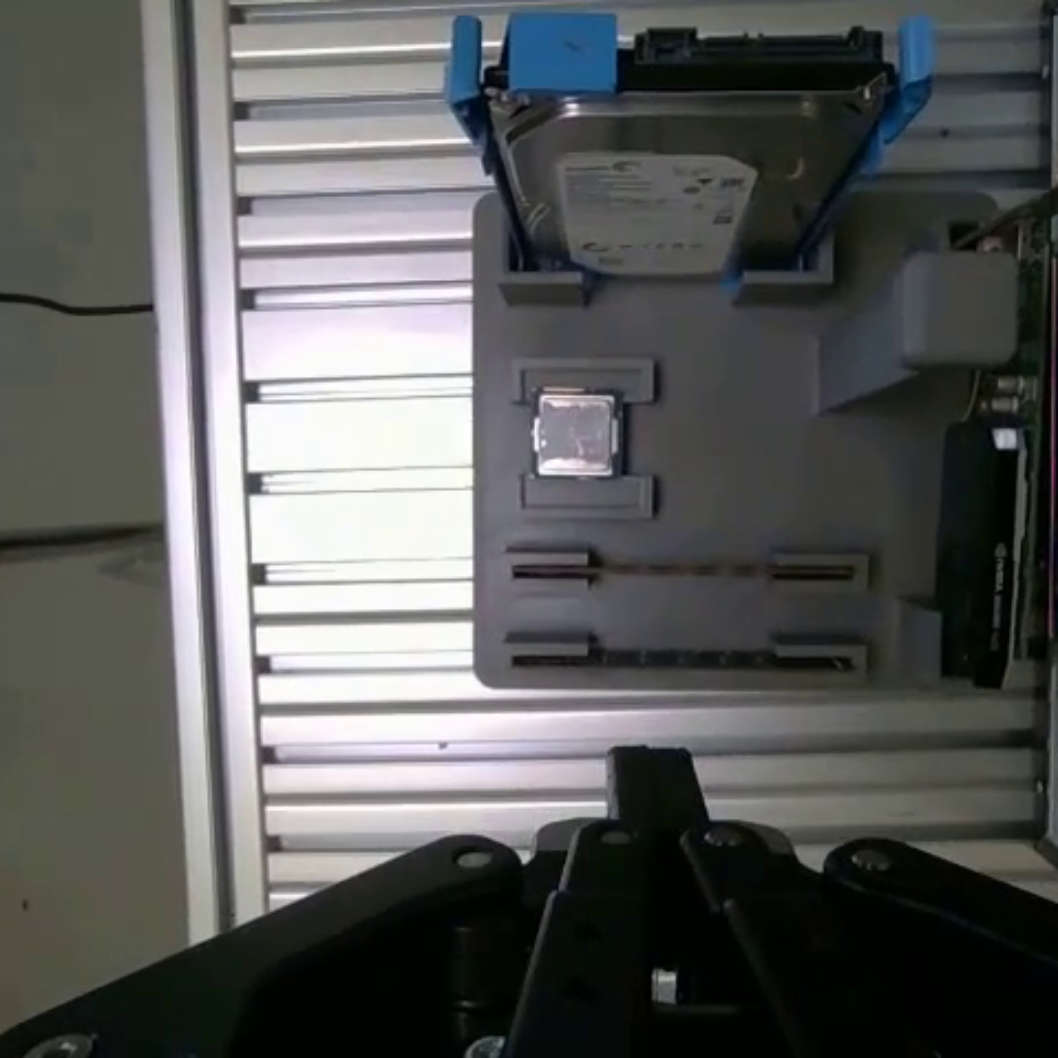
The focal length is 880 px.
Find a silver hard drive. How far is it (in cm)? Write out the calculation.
Pixel: (676, 186)
Edges: (472, 142), (883, 150)
Apparent size = sqrt((883 - 472)^2 + (150 - 142)^2) = 411 px
True size ≈ 11.1 cm
Depth = focal length * true size / apparent size = 880 * 11.1 / 411 = 23.8 cm
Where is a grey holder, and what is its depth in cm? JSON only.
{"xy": [908, 641], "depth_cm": 35.2}
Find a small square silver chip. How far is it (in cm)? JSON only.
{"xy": [577, 431], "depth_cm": 35.1}
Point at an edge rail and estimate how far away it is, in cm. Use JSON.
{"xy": [193, 440], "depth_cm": 37.2}
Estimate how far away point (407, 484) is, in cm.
37.4
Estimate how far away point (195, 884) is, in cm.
38.2
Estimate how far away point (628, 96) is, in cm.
21.2
